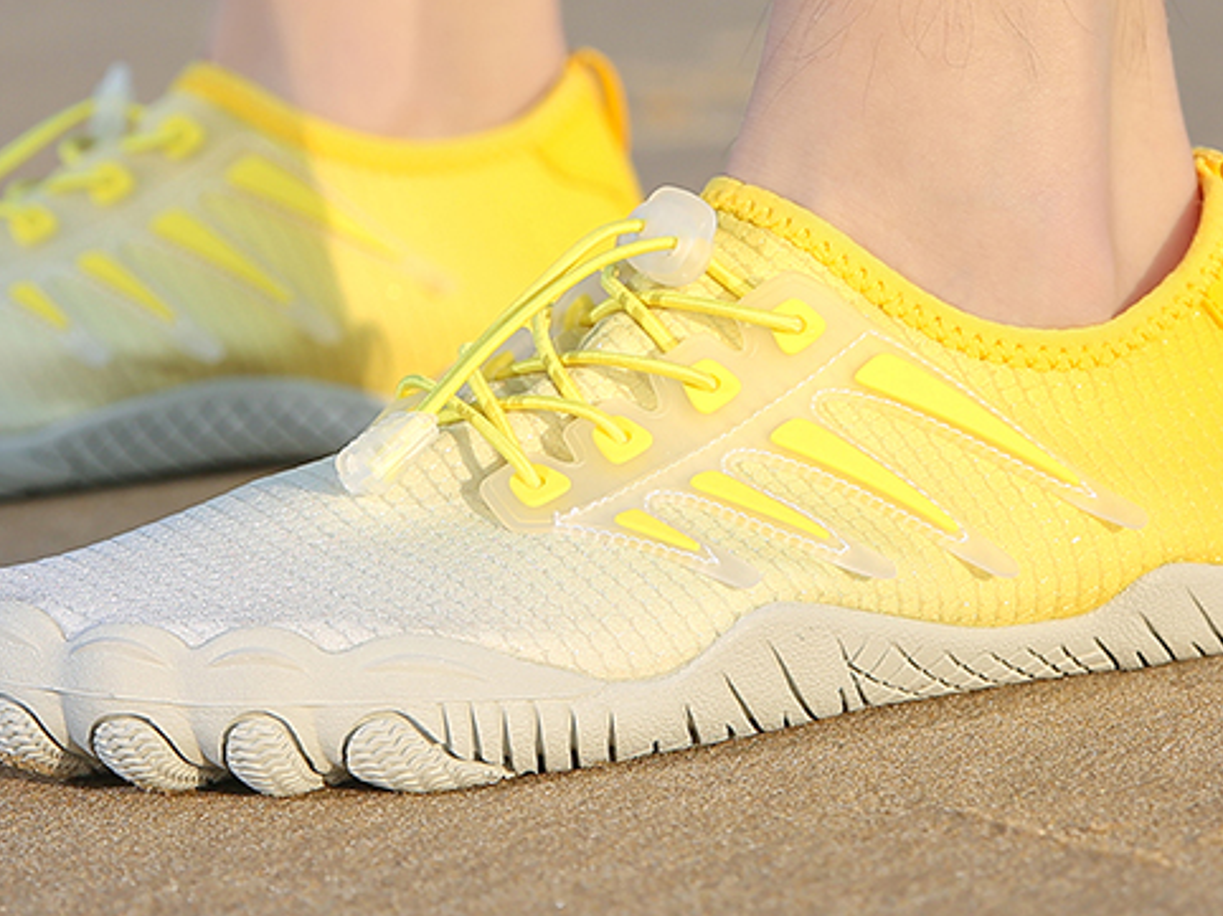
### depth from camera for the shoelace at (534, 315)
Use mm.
775 mm.

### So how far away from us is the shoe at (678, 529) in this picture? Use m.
0.749 m from the camera.

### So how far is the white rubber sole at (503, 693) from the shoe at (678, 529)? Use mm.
About 53 mm apart.

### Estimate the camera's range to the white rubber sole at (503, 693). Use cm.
Depth: 71.7 cm.

